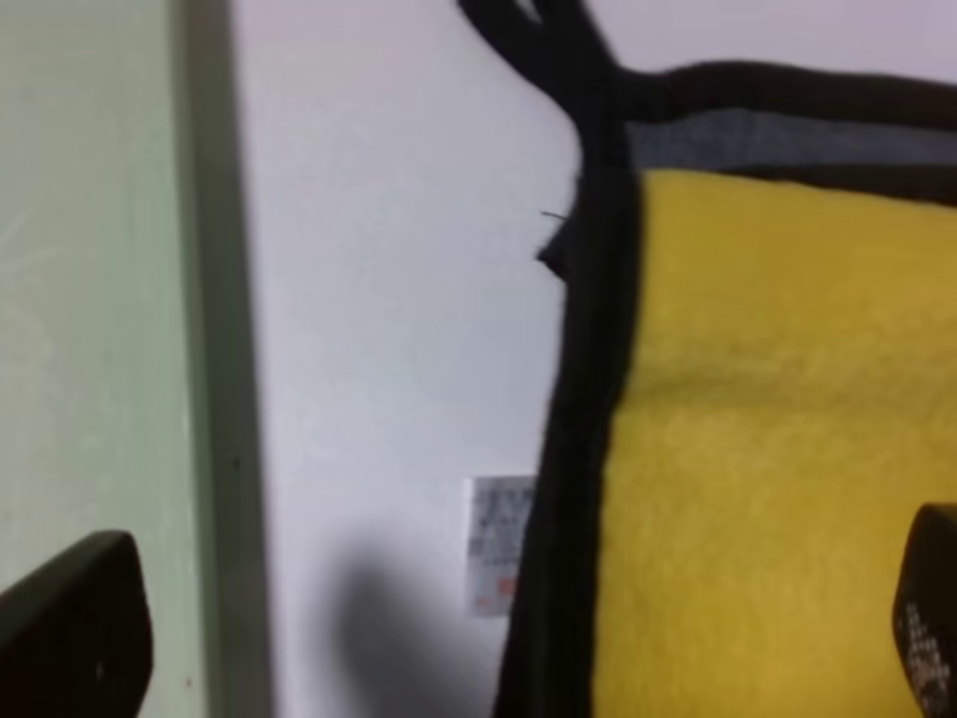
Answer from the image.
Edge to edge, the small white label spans 0.4 in.
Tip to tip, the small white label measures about 1.0 in.
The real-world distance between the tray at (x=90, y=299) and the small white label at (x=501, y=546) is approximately 3.9 in.
